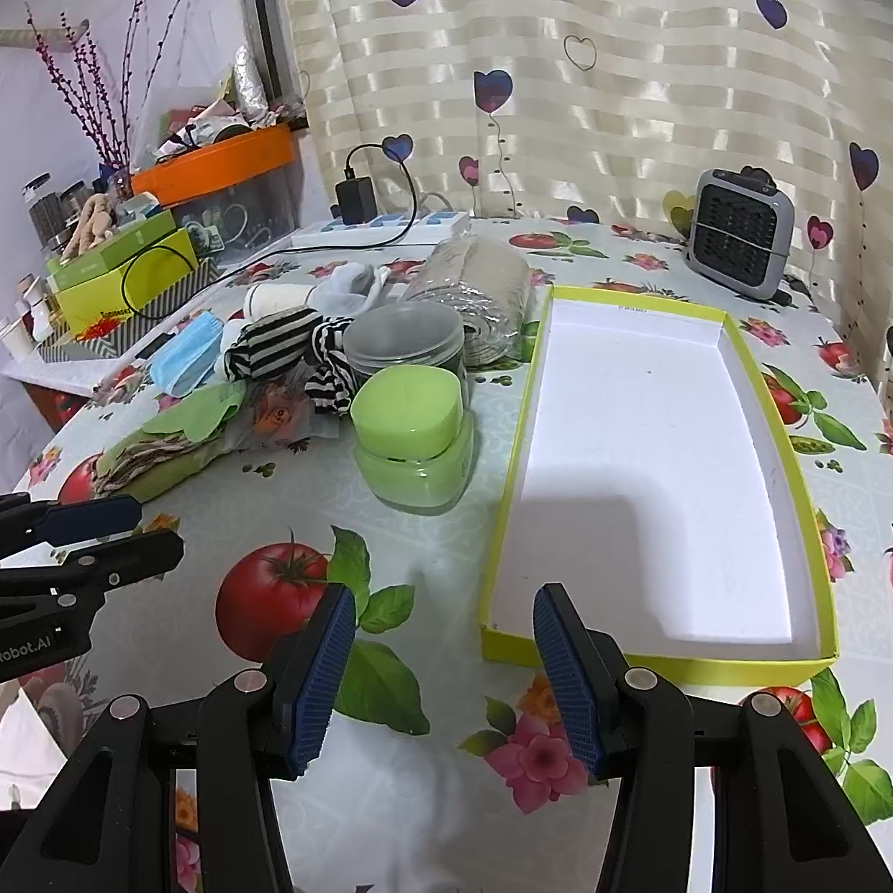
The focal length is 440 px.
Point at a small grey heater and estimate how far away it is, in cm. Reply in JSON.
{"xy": [745, 222], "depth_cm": 32.0}
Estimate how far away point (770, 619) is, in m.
0.159
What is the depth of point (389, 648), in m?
0.182
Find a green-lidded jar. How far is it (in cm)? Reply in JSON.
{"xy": [413, 427], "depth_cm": 18.5}
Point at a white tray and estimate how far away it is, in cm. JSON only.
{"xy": [657, 491], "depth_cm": 21.8}
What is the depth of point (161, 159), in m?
0.455
